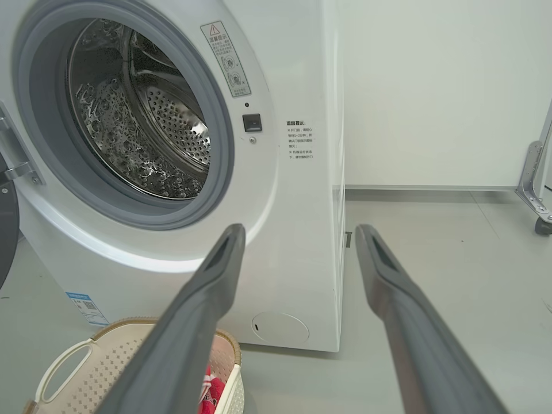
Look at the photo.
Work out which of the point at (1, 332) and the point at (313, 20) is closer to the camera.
point at (313, 20)
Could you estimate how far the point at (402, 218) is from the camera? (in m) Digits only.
0.861
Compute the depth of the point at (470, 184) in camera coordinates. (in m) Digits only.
0.839
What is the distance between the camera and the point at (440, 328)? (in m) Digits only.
0.062
